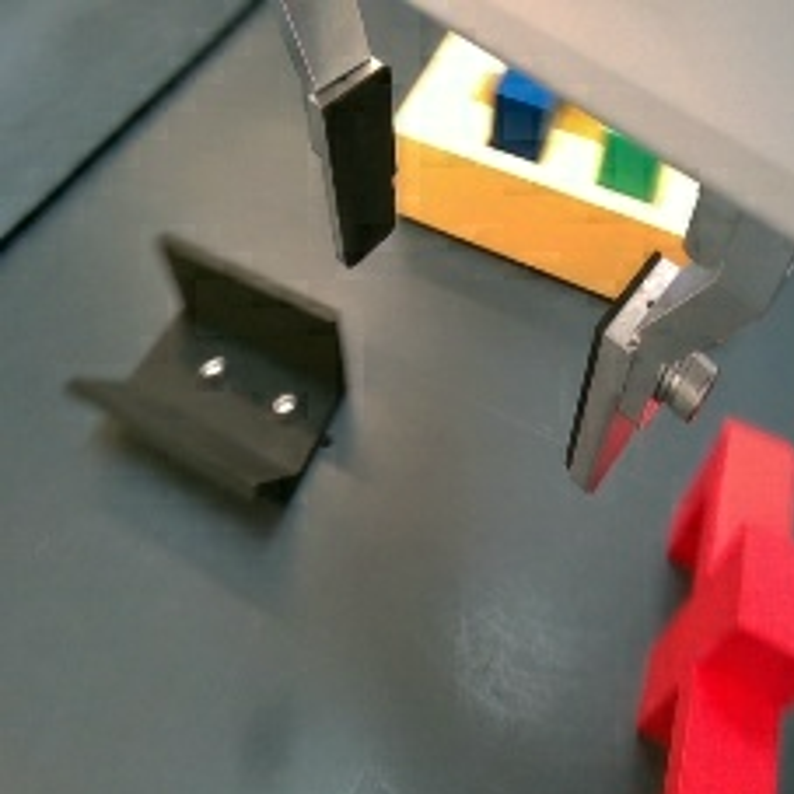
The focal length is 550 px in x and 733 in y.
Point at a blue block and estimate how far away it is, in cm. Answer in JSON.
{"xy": [522, 110], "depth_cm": 33.0}
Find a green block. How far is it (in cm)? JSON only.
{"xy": [631, 169], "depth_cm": 32.1}
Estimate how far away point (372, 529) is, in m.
0.293
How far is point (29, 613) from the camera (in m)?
0.269
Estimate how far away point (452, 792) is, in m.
0.239
